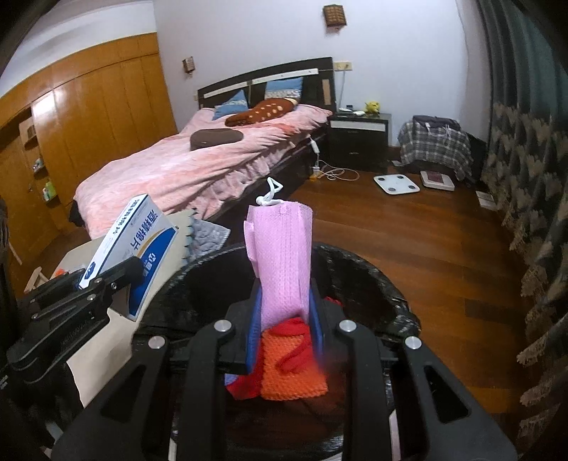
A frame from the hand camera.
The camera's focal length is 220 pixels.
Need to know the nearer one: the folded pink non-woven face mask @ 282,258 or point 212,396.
Point 212,396.
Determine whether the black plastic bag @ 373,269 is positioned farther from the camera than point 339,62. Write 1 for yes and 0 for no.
0
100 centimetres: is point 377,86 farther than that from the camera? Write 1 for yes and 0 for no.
1
